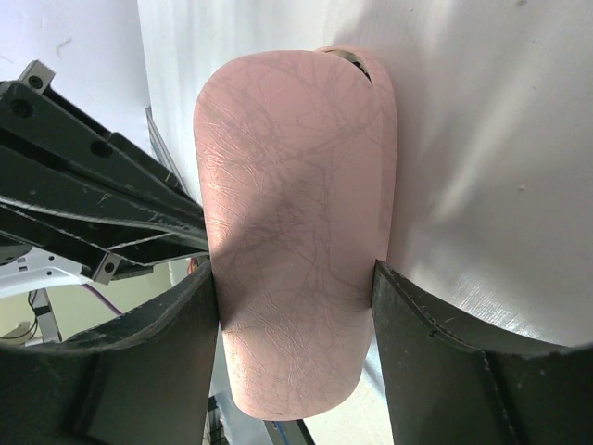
The physical width of the pink case at pixel [295, 129] comes out to 70 mm.
